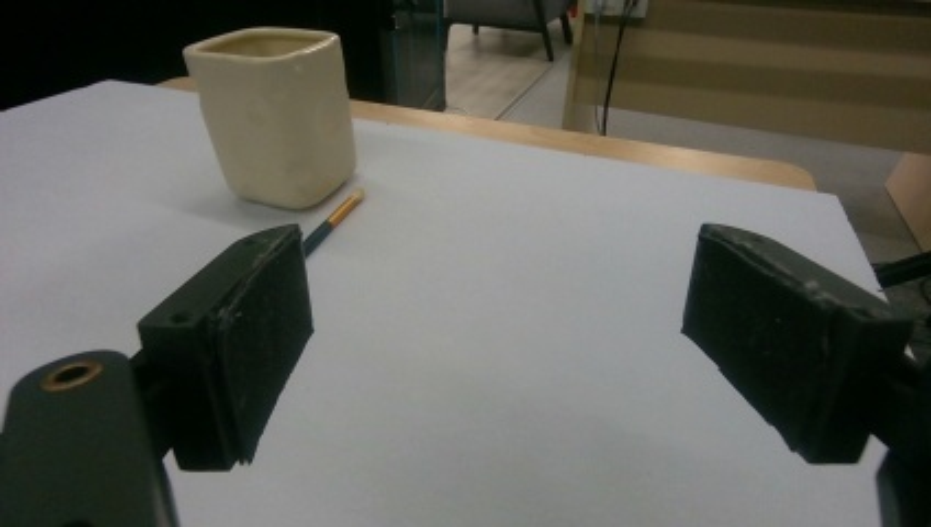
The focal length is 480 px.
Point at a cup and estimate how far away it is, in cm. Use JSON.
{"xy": [266, 71], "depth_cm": 28.6}
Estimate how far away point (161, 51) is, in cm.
106.6
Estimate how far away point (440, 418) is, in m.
0.214
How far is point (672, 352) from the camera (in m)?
0.242
